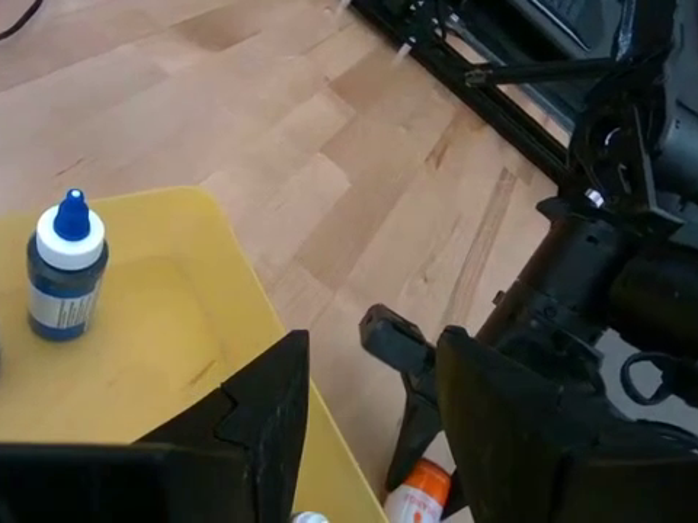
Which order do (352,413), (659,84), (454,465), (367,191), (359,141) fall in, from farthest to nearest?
(359,141) > (367,191) > (352,413) > (659,84) > (454,465)

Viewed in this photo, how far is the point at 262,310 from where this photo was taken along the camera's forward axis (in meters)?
0.276

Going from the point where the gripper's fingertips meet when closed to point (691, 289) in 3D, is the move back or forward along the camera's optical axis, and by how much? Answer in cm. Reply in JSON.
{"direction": "forward", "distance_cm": 10.2}

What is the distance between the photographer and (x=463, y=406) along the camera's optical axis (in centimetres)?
7.1

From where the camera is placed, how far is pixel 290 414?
7.3cm

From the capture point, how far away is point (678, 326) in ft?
0.694

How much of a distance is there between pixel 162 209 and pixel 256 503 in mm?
267

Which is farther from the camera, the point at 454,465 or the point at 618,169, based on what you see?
the point at 618,169

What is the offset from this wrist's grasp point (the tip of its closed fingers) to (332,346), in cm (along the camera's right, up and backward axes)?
(-1.5, -4.5, -25.1)

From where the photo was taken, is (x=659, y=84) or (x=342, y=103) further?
(x=342, y=103)

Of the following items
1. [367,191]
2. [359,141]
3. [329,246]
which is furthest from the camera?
[359,141]

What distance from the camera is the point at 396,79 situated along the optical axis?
63.3cm

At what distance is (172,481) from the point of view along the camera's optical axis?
3.4 cm

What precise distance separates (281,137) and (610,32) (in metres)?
0.932

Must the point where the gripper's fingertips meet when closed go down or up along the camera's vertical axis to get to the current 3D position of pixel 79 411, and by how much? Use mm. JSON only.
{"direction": "down", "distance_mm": 63}

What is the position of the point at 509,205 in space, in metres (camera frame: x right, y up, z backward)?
(0.205, 0.072, -0.620)

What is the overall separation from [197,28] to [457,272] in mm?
365

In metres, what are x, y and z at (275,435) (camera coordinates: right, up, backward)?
(-0.010, -0.023, -0.062)

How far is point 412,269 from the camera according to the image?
456mm

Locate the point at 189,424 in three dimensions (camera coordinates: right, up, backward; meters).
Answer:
(-0.021, -0.022, -0.060)

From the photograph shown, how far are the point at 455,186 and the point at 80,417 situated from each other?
462 mm

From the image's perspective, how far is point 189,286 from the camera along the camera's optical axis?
0.322m

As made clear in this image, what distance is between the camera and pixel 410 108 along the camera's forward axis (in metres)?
0.615

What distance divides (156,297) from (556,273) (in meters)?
0.245

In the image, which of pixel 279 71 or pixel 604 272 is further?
pixel 279 71

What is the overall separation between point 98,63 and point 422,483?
40.7 cm

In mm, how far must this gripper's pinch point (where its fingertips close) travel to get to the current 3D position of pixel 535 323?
181
